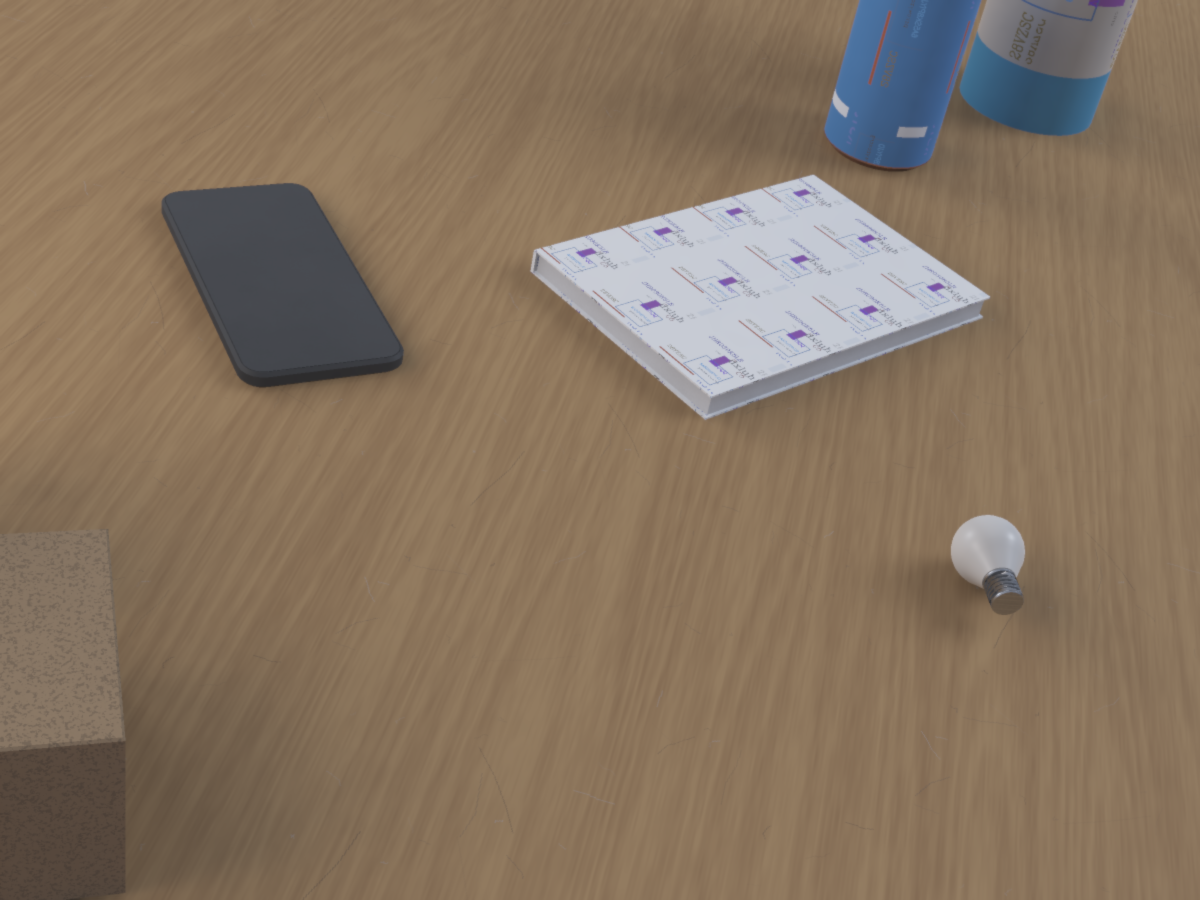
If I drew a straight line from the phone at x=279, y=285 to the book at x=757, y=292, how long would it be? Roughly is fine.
roughly 234 mm
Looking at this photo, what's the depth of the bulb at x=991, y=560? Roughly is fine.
roughly 705 mm
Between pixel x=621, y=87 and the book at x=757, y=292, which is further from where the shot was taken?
pixel x=621, y=87
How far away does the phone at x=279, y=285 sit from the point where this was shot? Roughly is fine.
roughly 801 mm
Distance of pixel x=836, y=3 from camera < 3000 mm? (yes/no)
yes
